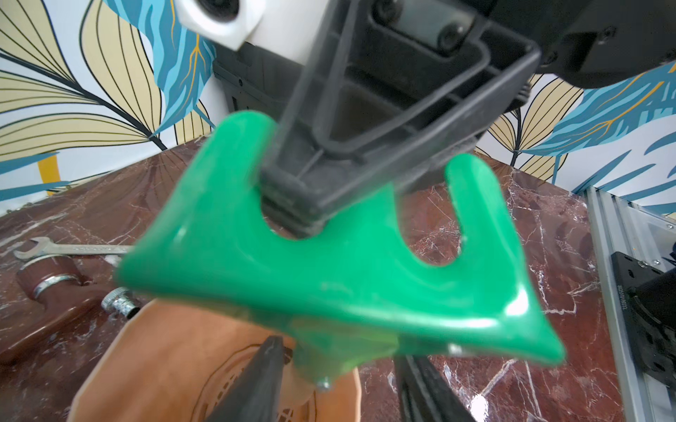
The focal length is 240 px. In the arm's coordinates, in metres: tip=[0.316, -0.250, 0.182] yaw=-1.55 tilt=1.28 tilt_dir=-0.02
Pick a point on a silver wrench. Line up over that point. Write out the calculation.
Silver wrench: at (73, 249)
Going straight down, the gripper lands at: (337, 343)
Error right in the image ≈ -0.292 m
Error up in the image ≈ 0.138 m
Image right, in the arm's axes = (cos(yaw), sin(yaw)) = (cos(-1.55), sin(-1.55)) = (0.021, -1.000)
Image up, in the arm's axes = (-sin(yaw), cos(yaw)) = (1.000, 0.021)
Move = error right · image right + error up · image up = -0.292 · (0.021, -1.000) + 0.138 · (1.000, 0.021) = (0.132, 0.295) m
Goal = tip + move = (0.316, -0.250) + (0.132, 0.295) = (0.448, 0.045) m
Distance to move = √(0.132² + 0.295²) = 0.323 m
Lined up to begin with (within 0.02 m)? 0.323 ≥ 0.02, so no
